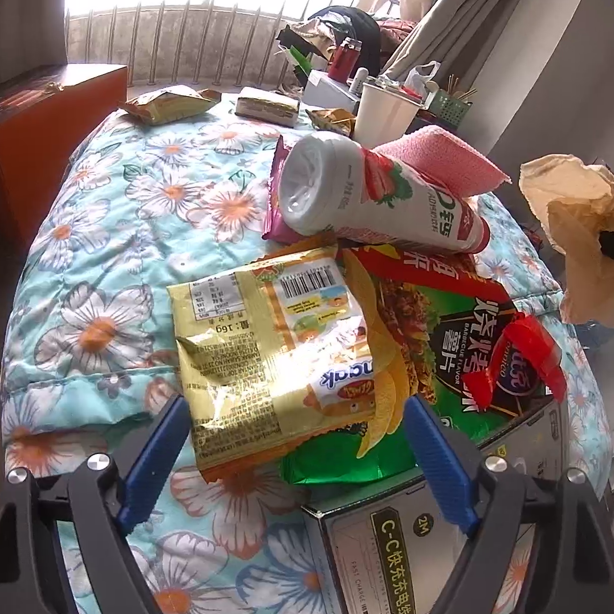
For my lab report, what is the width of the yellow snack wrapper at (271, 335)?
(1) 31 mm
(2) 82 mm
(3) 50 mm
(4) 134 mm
(2)
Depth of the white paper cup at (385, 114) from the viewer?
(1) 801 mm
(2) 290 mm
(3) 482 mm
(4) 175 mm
(2)
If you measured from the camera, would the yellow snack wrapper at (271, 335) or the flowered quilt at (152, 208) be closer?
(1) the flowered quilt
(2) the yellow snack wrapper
(2)
